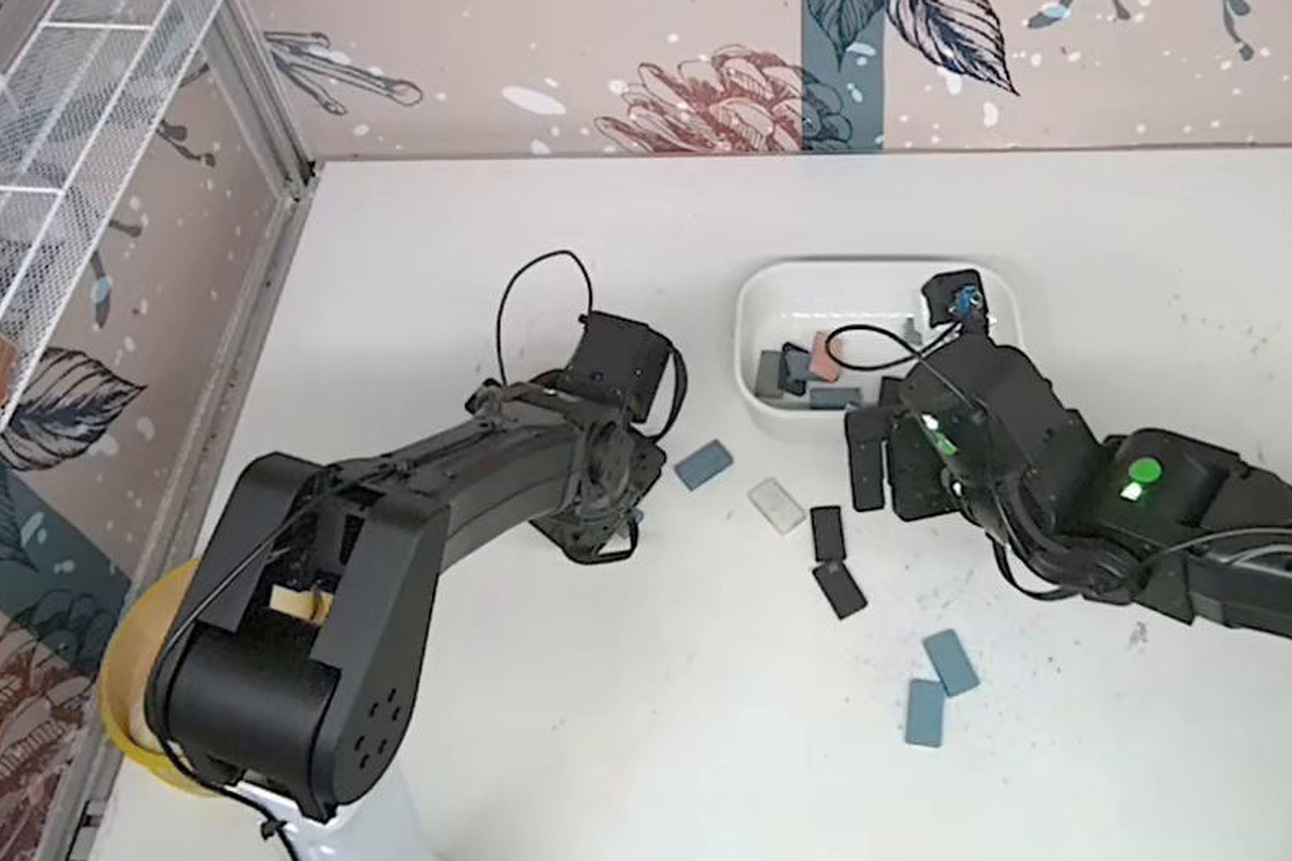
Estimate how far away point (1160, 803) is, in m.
0.84
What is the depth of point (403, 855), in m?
0.60
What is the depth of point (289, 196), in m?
1.26
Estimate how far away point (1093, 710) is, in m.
0.88
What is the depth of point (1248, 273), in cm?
113.6
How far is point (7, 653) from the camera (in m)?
0.84
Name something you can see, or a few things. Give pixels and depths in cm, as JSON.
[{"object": "blue eraser", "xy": [951, 662], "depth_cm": 89.3}, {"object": "dark grey eraser", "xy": [839, 589], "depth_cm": 92.6}, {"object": "white eraser", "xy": [767, 494], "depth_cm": 98.0}, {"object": "blue eraser", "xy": [705, 460], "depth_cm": 99.9}]
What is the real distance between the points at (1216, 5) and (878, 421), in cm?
67.5
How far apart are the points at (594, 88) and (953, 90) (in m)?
0.37
